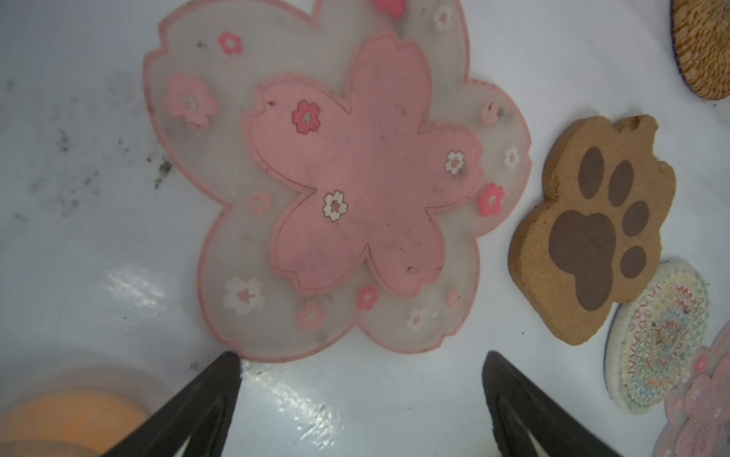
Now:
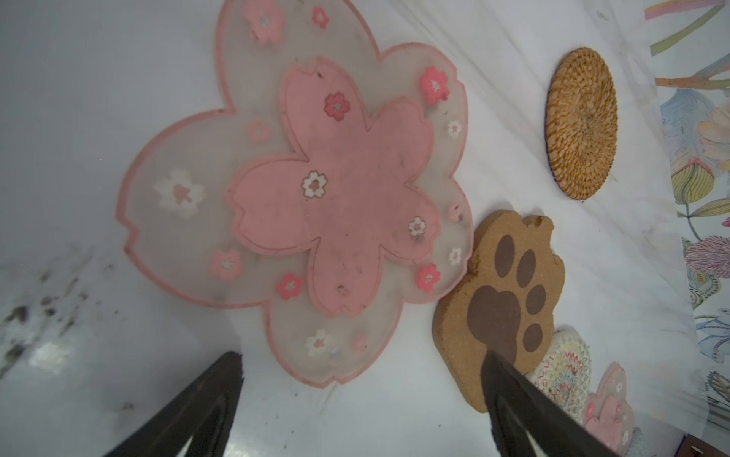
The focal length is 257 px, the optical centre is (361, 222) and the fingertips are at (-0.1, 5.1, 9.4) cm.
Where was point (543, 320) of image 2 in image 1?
[647, 242]
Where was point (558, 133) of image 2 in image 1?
[691, 5]
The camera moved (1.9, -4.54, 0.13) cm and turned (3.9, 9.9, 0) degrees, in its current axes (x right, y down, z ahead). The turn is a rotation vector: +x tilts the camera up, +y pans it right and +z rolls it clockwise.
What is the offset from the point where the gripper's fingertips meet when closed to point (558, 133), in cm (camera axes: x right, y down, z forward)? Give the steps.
Match in image 1: (691, 5)
Lens distortion: small
With the camera's turn undone = (691, 5) rotated by (-3.9, -9.9, 0) degrees = (583, 66)
Shift in y = 66 - 133 = -67 px
Pixels from centre = 66 - 222 = -156 px
Depth = (focal length * move down - pixels from centre * move ahead) / shift = (257 * (-4.54) - (-156) * 0.13) / (-67) = (-1166.78 - (-20.28)) / (-67) = -1146.5 / (-67) = 17.1 cm
Right of the camera ~ 13.2 cm
Down from the camera ~ -5.6 cm
Offset = (right, down, depth) - fingertips = (13.2, -5.6, 17.1) - (-0.1, 5.1, 9.4) = (13.3, -10.7, 7.7) cm
Would closing now pinch that exact spot? no
